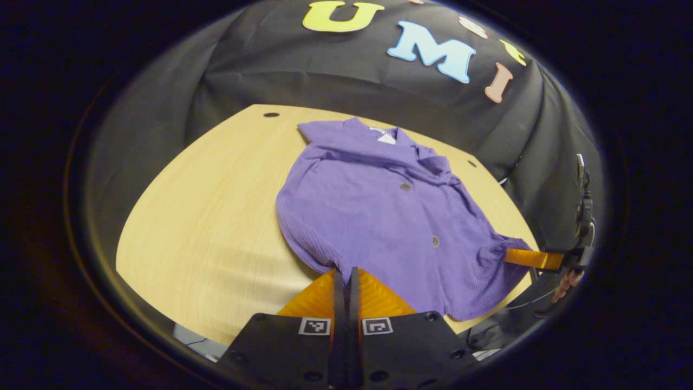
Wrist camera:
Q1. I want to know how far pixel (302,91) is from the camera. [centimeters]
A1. 60.0

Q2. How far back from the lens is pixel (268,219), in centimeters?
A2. 22.7

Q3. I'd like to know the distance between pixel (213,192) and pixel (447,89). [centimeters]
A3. 93.1

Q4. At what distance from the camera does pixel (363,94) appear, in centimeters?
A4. 60.9

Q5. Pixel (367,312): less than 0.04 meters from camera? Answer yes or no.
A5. No

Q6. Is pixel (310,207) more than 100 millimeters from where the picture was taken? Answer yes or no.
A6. Yes

